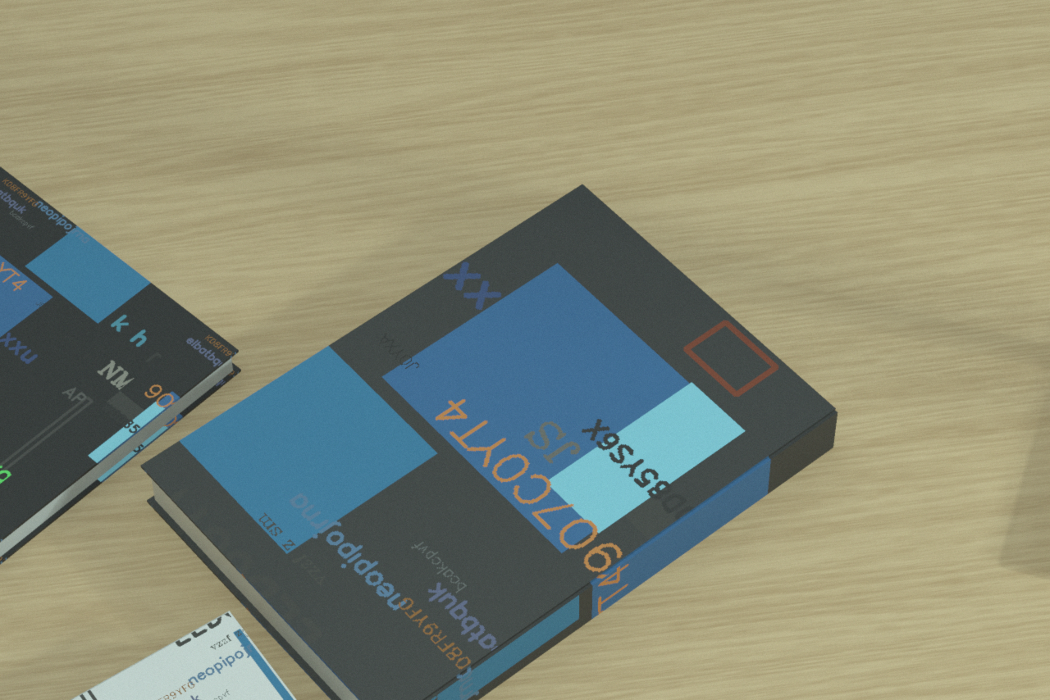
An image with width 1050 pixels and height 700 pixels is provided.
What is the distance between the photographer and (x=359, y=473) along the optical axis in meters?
0.901

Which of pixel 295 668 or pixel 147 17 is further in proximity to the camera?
pixel 147 17

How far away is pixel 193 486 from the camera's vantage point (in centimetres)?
89.8

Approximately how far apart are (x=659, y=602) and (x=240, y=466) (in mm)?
130

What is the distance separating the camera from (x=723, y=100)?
1.018 meters

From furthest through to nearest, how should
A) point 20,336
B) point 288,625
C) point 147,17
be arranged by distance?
point 147,17, point 20,336, point 288,625

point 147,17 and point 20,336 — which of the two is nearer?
point 20,336

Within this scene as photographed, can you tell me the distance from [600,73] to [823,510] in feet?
0.624

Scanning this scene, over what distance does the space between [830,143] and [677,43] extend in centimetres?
6.7

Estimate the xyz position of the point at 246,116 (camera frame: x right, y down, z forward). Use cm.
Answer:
(-9.2, -7.7, 101.4)

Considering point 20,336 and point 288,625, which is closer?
point 288,625

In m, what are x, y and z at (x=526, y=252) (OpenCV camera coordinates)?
(0.000, -0.031, 0.953)

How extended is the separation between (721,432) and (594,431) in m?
0.038

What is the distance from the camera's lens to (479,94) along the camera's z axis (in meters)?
1.020

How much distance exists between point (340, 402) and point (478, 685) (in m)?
0.102

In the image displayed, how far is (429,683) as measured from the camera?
85.6 centimetres

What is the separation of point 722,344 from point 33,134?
0.246m

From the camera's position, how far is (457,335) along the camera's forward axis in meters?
0.933

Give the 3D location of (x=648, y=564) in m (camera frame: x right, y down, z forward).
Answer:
(0.036, 0.063, 0.893)

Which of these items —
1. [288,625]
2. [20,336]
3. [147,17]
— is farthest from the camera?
[147,17]

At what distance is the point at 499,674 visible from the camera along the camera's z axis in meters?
0.873

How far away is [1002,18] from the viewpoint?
3.414 ft

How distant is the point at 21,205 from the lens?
97.7 centimetres
